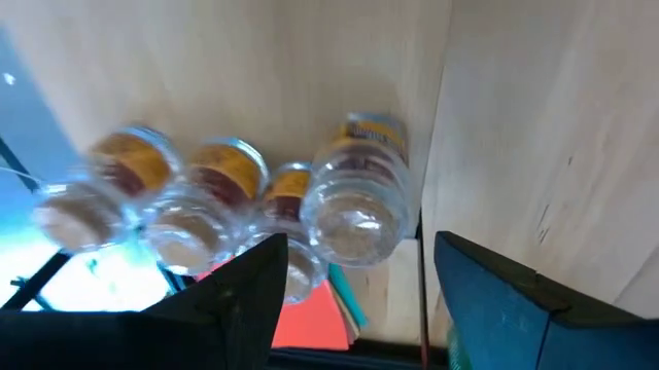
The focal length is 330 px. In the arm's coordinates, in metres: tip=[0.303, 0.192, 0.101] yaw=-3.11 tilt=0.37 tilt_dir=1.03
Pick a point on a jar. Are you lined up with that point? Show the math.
Jar: at (355, 209)
Going straight down, the gripper lands at: (366, 228)
Offset right in the picture ~ -0.005 m
Offset up in the picture ~ 0.006 m
Picture right, in the arm's axes = (cos(yaw), sin(yaw)) = (cos(-3.11), sin(-3.11)) = (-1.000, -0.032)
Picture up, in the arm's axes = (-sin(yaw), cos(yaw)) = (0.032, -1.000)
Move = offset right * picture right + offset up * picture up = -0.005 * (-1.000, -0.032) + 0.006 * (0.032, -1.000) = (0.005, -0.006) m
Goal = tip + move = (0.303, 0.192) + (0.005, -0.006) = (0.308, 0.186) m
Length of the move = sqrt(0.005**2 + (-0.006)**2) = 0.008 m
Lined up (within 0.02 m)? 0.008 < 0.02, so yes
